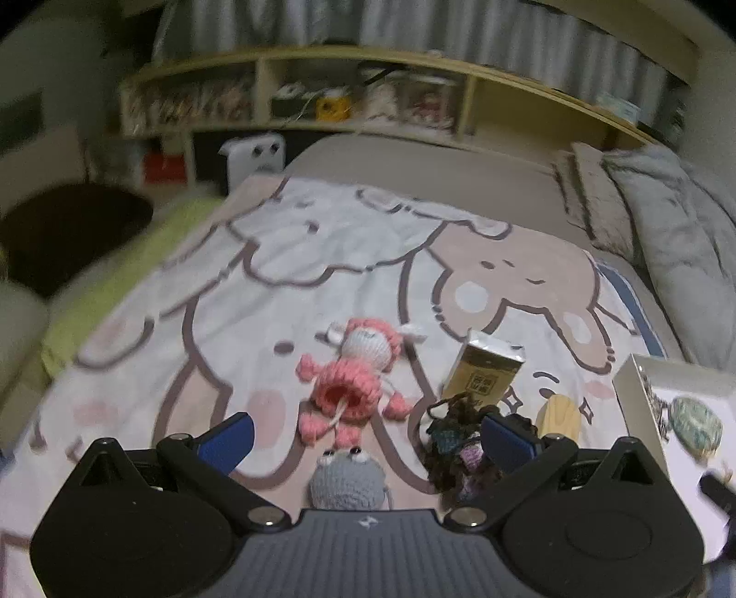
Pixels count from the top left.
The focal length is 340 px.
Euclidean distance the cartoon blanket located at [322, 258] to the small grey knitted toy located at [347, 483] = 331 millimetres
farther item, the spot at [272, 311] vs the gold carton located at [485, 373] = The spot at [272, 311]
spatial distance the gold carton located at [485, 373] to the pink knitted doll located at [354, 377] = 116 millimetres
lens-to-small grey knitted toy located at [347, 483] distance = 203 millimetres
